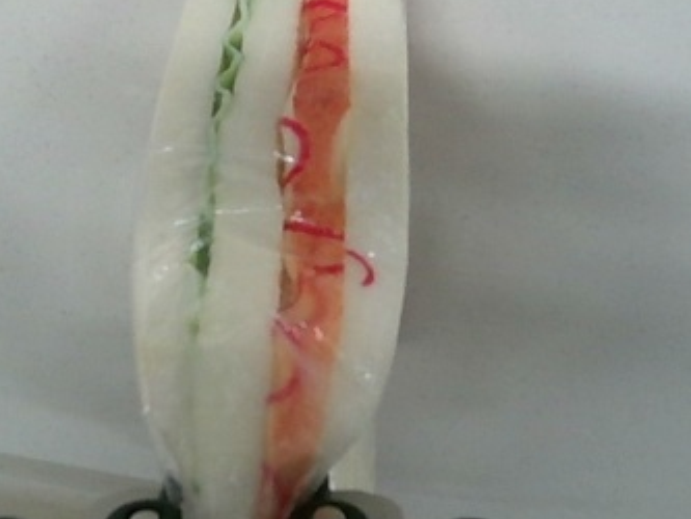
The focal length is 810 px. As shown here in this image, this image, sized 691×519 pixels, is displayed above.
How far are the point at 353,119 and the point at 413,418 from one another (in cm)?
12.9

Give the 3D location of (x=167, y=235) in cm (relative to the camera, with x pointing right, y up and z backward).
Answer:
(-3.2, 0.4, -14.1)

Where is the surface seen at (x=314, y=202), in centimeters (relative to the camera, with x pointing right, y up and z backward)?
(-0.6, 1.0, -14.3)

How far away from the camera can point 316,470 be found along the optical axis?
0.133m

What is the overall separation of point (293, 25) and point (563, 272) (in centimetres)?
11.3

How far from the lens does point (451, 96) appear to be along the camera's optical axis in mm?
214

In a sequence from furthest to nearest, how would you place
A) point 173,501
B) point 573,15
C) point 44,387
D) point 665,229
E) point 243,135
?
point 44,387 > point 665,229 > point 573,15 > point 243,135 > point 173,501

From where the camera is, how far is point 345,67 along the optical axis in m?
0.159

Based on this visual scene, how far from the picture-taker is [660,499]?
0.867ft

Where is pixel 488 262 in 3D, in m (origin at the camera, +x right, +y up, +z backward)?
(0.041, -0.001, -0.233)

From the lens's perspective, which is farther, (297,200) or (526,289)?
(526,289)

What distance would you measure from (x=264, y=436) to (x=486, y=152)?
118 millimetres

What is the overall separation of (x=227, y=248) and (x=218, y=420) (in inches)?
1.14

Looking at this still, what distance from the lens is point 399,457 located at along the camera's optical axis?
0.854 feet

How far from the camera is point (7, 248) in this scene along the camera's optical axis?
235 millimetres

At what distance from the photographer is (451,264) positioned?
0.234 metres

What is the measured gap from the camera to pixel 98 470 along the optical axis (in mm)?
265

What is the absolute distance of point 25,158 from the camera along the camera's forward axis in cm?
22.4

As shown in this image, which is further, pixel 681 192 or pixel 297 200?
pixel 681 192

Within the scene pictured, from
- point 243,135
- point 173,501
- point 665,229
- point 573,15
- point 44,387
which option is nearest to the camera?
point 173,501

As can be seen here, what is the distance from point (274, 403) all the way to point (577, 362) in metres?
0.139

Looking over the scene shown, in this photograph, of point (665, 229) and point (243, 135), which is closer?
point (243, 135)
